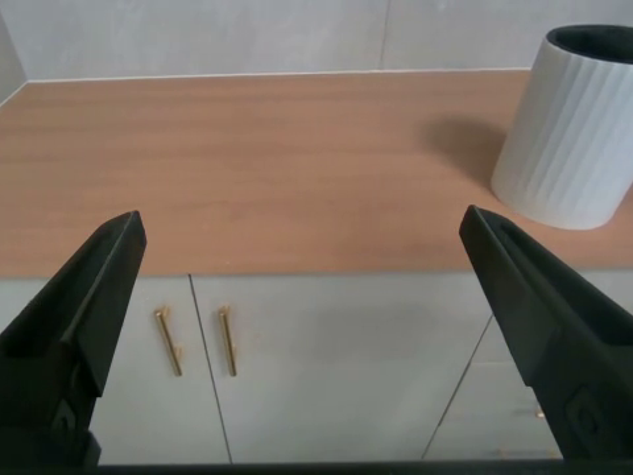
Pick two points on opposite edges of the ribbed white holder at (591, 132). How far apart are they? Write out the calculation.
Physical size ≈ 24.0 cm
Opposite edges: (557, 227), (631, 27)
Size in the image = √((631 − 557)² + (227 − 27)²) = 213 px
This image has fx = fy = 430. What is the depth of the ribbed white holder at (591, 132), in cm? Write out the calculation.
Distance = focal length × physical size / size in the image = 430 × 24.0 / 213 = 48.5 cm
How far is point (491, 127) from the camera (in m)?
0.737
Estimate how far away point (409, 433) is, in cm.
85.2
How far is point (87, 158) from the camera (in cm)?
68.9
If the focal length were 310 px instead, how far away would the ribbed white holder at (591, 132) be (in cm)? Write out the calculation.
Distance = focal length × physical size / size in the image = 310 × 24.0 / 213 = 34.9 cm
